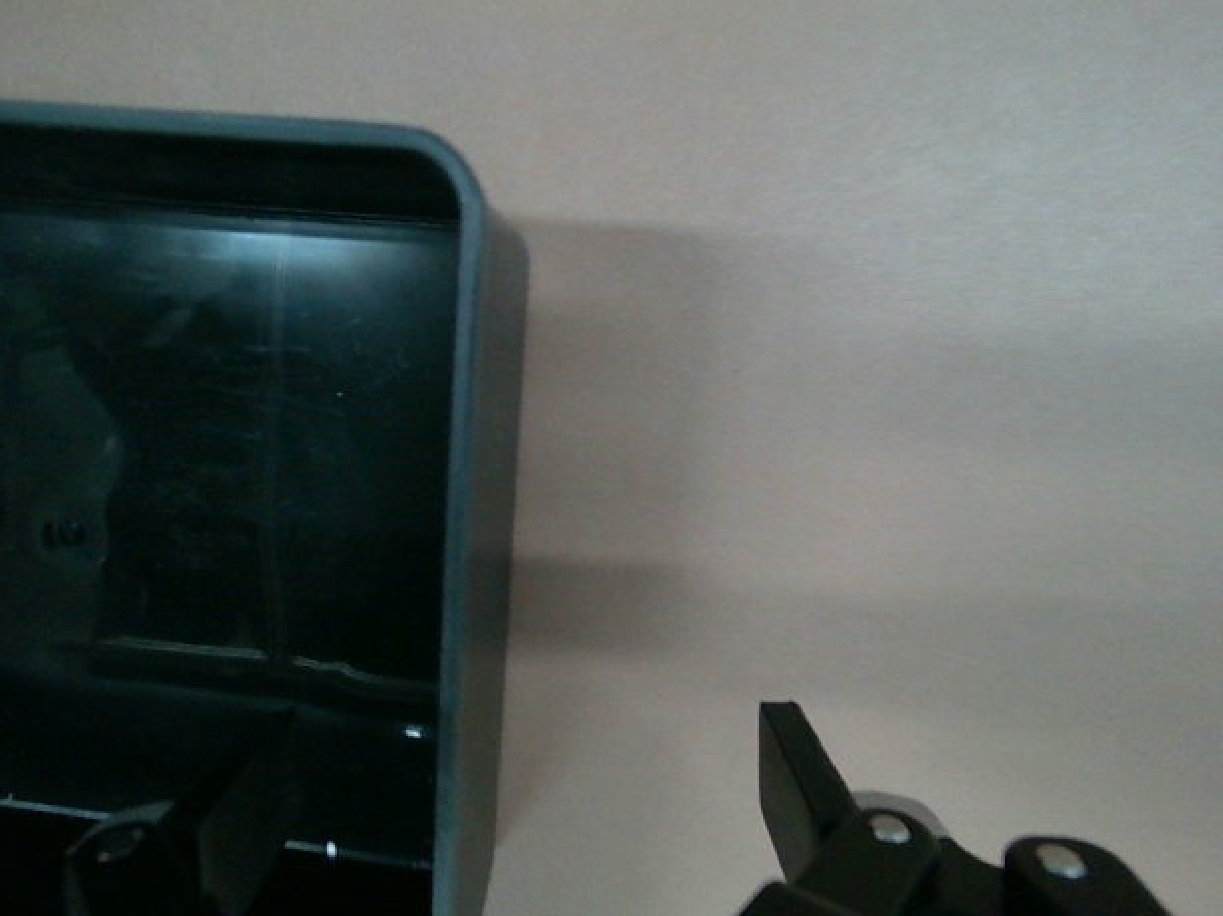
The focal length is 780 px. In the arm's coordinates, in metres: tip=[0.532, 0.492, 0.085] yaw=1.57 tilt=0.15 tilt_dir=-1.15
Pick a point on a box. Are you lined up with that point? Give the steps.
Box: at (229, 335)
Where the gripper would land: (581, 576)
Gap right in the image ≈ -0.105 m
Gap up in the image ≈ 0.077 m
Image right, in the arm's axes = (cos(yaw), sin(yaw)) = (cos(1.57), sin(1.57)) = (0.001, 1.000)
Image up, in the arm's axes = (-sin(yaw), cos(yaw)) = (-1.000, 0.001)
Move = gap right * image right + gap up * image up = -0.105 * (0.001, 1.000) + 0.077 * (-1.000, 0.001) = (-0.077, -0.105) m
Target = tip + move = (0.532, 0.492) + (-0.077, -0.105) = (0.455, 0.387) m
Length of the move = sqrt((-0.077)^2 + (-0.105)^2) = 0.130 m
Lined up (within 0.02 m)? 0.130 >= 0.02, so no
